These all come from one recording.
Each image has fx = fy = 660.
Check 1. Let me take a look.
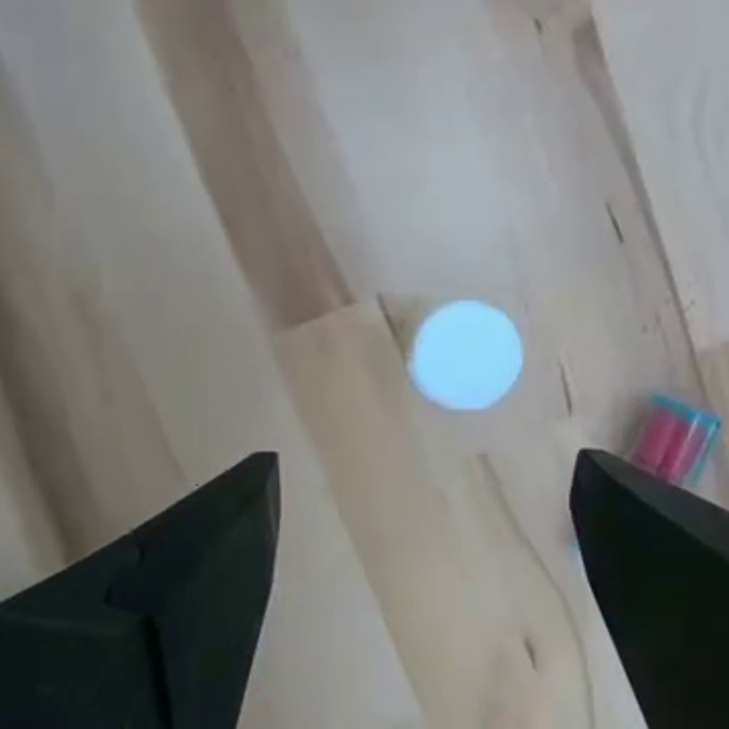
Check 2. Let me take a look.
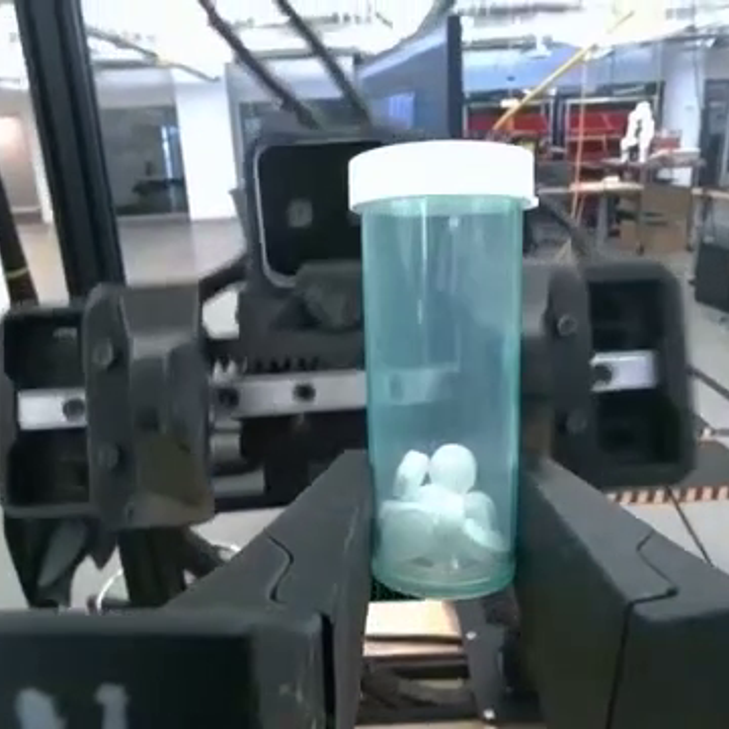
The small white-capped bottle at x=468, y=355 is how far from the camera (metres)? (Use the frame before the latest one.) 0.155 m
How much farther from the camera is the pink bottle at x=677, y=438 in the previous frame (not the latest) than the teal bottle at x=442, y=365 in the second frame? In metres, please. 0.118 m
